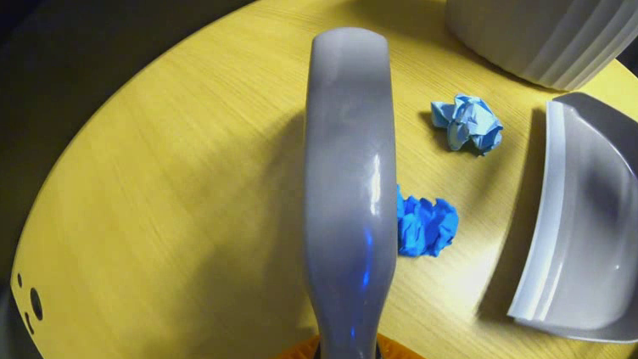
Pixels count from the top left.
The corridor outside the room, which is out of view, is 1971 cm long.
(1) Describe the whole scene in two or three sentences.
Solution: A yellow wooden table with a rounded edge holds two crumpled blue pieces, one light and one darker. On the right are a pale ribbed container and a grey, curved, open object that looks like a dustpan or scoop. A smooth grey gripper part reaches up through the middle of the view, with some orange at its base.
(2) What's the distance from my viewpoint to the point at <176, 185>?
Solution: Roughly 0.203m
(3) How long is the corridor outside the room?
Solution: 1971 cm
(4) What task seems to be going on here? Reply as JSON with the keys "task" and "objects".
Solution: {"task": "probably clearing crumpled blue pieces off a table", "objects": ["crumpled blue pieces", "grey scoop-like object", "pale ribbed container"]}
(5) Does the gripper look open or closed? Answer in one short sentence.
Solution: It can't be told for sure, as only one smooth grey part of the gripper is clearly visible.
